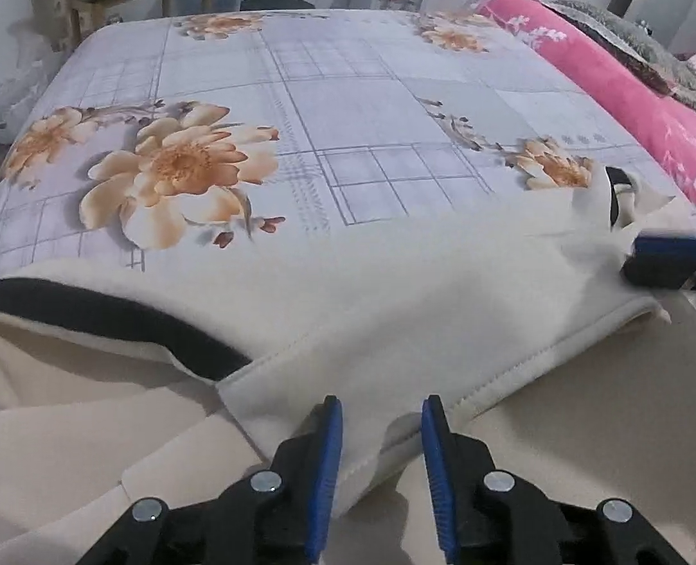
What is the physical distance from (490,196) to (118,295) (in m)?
0.206

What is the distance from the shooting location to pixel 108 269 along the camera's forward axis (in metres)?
0.117

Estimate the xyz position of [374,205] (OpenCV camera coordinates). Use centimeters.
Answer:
(1.4, -4.1, 20.6)

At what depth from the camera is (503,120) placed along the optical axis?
0.298 meters

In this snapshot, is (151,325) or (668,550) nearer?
(668,550)

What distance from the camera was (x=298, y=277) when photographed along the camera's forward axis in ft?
0.501

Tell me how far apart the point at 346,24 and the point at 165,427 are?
447 millimetres

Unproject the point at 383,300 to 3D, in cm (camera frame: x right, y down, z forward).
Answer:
(1.3, 0.6, 13.8)

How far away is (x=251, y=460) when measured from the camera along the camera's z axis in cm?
10.8

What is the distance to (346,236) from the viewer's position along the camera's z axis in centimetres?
17.8

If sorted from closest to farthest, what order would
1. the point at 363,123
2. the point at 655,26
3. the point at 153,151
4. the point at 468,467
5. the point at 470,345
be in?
the point at 468,467 < the point at 470,345 < the point at 153,151 < the point at 363,123 < the point at 655,26

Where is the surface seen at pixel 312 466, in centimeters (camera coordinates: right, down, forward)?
(-0.9, 4.1, 8.3)

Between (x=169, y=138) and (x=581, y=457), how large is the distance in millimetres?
275

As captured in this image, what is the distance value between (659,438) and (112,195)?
29.9 cm

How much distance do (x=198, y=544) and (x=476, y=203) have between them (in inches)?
8.48

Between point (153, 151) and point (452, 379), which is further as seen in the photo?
point (153, 151)

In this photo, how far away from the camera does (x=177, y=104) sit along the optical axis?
24.3 centimetres

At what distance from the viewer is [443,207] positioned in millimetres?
214

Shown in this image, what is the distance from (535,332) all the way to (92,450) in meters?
0.163

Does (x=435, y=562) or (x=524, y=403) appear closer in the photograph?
(x=435, y=562)

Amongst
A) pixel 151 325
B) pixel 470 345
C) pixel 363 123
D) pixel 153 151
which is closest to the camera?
pixel 151 325

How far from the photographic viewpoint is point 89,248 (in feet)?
0.539

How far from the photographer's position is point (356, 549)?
0.097 meters
